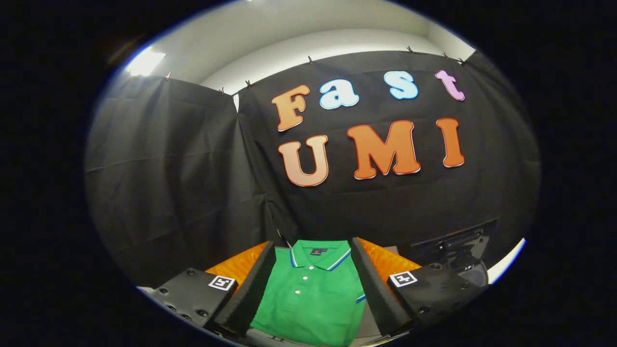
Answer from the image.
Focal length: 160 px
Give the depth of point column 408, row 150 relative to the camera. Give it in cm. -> 69.7 cm
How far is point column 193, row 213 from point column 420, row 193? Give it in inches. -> 45.5 in
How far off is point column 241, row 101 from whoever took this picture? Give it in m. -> 0.970 m
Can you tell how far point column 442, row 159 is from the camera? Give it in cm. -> 62.6 cm
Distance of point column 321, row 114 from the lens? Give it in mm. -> 832 mm
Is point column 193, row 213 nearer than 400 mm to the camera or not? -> No
